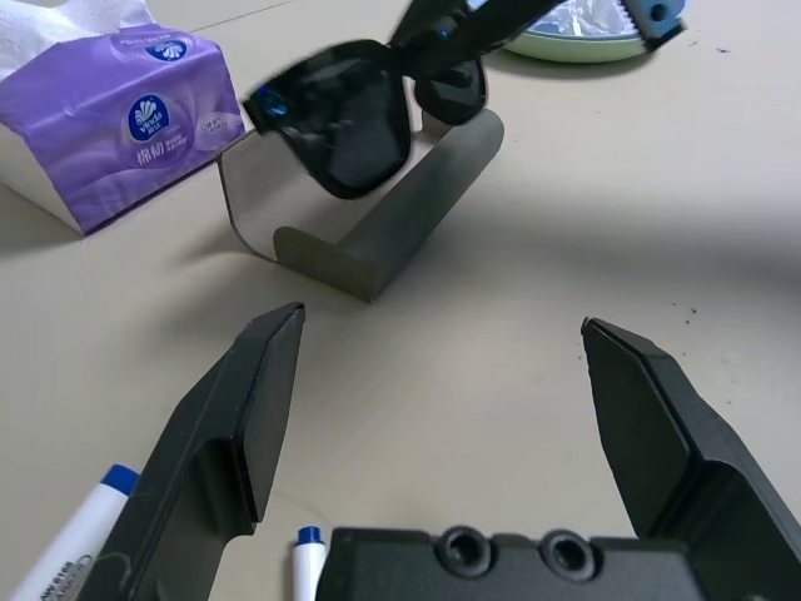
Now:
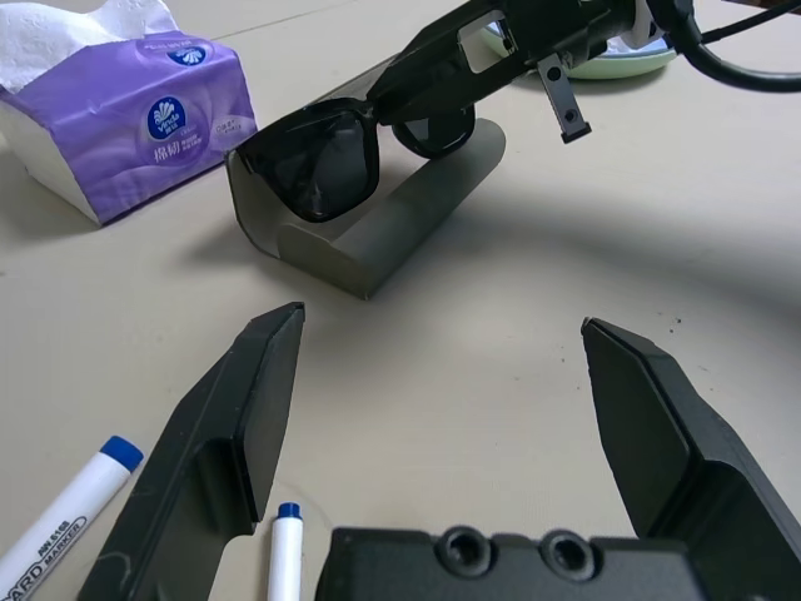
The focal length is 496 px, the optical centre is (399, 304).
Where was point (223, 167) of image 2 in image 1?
[213, 164]
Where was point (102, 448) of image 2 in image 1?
[102, 480]
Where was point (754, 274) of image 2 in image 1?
[767, 258]
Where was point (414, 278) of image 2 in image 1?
[420, 277]
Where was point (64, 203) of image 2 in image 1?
[43, 212]
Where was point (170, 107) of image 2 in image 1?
[152, 105]
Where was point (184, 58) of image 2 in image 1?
[164, 53]
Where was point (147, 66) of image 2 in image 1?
[124, 63]
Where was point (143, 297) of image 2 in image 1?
[134, 309]
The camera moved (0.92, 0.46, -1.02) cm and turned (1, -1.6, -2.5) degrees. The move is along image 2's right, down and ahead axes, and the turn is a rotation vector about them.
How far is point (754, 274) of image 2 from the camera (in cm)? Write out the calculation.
Same point in image 1: (767, 258)
Lens distortion: small
Without the rotation = (767, 258) rotated by (-1, 1.6, 2.5) degrees = (790, 283)
Parallax in x = 790 - 754 = 36 px
Pixels from centre = 790 - 399 = 391 px
Depth = (focal length × move right - pixels from centre × move ahead) / parallax = (496 × 0.92 - 391 × (-1.02)) / 36 = (456.32 - (-398.82)) / 36 = 855.14 / 36 = 23.8 cm
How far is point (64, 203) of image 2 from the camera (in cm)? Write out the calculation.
Same point in image 1: (43, 212)
Lens distortion: small
Without the rotation = (43, 212) rotated by (-1, 1.6, 2.5) degrees = (69, 208)
Parallax in x = 69 - 64 = 5 px, too small to triangulate
Estimated depth ≈ 29.6 cm
